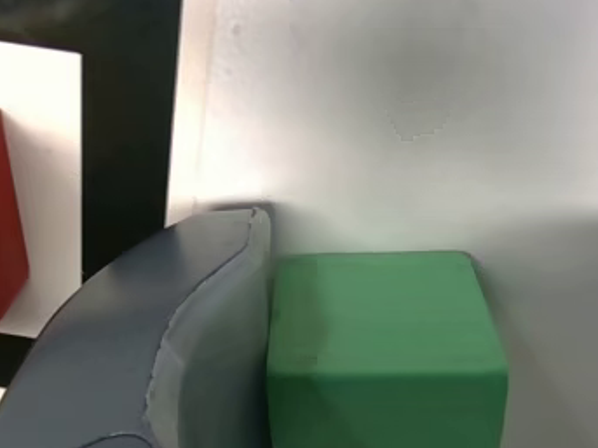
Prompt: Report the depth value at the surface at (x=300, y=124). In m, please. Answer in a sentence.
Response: Its depth is about 0.132 m.

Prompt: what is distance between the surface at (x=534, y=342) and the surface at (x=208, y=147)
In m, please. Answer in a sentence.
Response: The distance is about 0.084 m.

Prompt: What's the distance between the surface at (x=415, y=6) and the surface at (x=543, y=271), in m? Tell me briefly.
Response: Close to 0.061 m.

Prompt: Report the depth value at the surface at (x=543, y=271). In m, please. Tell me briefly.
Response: About 0.145 m from the camera.

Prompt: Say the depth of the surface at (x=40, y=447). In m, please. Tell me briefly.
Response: Around 0.071 m.

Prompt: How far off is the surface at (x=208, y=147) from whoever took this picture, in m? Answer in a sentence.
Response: I'd say 0.135 m.

